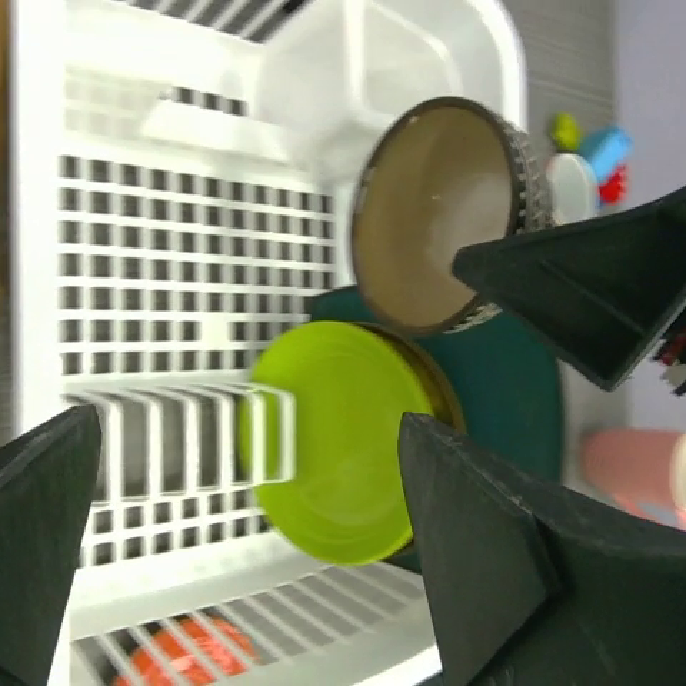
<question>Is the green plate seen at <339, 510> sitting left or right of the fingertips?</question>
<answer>right</answer>
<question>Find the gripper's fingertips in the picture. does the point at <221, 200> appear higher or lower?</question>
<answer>higher</answer>
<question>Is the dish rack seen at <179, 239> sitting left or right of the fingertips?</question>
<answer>left</answer>
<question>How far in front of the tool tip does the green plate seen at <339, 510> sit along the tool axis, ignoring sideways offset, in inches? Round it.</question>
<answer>4</answer>
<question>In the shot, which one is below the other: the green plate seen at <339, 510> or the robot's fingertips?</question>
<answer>the green plate seen at <339, 510></answer>
